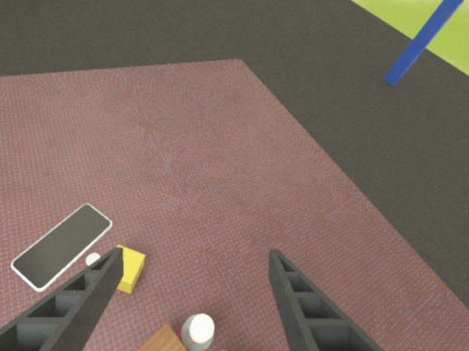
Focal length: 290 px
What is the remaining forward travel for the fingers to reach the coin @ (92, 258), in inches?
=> ~12.3 inches
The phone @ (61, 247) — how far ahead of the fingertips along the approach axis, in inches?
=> ~12.2 inches
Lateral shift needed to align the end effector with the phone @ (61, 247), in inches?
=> 9.8 inches left
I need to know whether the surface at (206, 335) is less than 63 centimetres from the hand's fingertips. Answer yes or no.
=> Yes
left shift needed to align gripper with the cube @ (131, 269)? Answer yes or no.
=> Yes
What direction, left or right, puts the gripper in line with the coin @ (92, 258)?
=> Left
